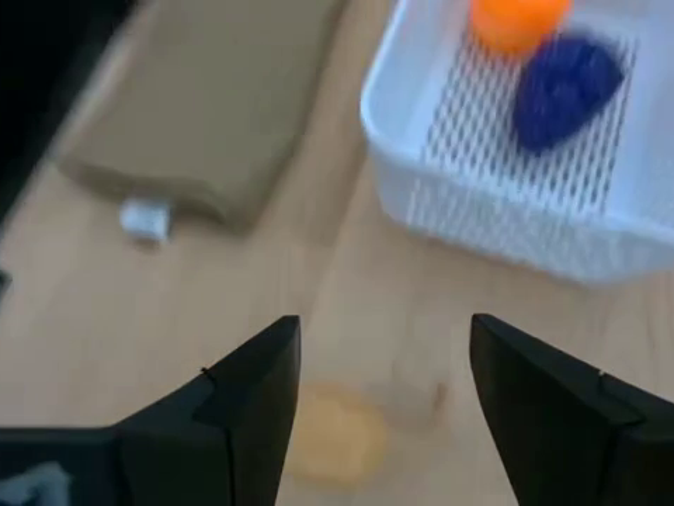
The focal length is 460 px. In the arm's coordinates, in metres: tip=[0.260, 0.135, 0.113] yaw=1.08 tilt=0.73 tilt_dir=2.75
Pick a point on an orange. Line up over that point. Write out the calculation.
Orange: at (514, 23)
Spot straight below the gripper: (384, 381)
Offset right in the image ≈ 0.078 m
Offset up in the image ≈ 0.183 m
Image right, in the arm's axes = (cos(yaw), sin(yaw)) = (cos(1.08), sin(1.08)) = (0.471, 0.882)
Image up, in the arm's axes = (-sin(yaw), cos(yaw)) = (-0.882, 0.471)
Move = offset right · image right + offset up · image up = 0.078 · (0.471, 0.882) + 0.183 · (-0.882, 0.471) = (-0.125, 0.155) m
Target = tip + move = (0.260, 0.135) + (-0.125, 0.155) = (0.135, 0.290) m
Length of the move = √((-0.125)² + 0.155²) = 0.199 m
Lined up already (within 0.02 m)? 0.199 ≥ 0.02, so no
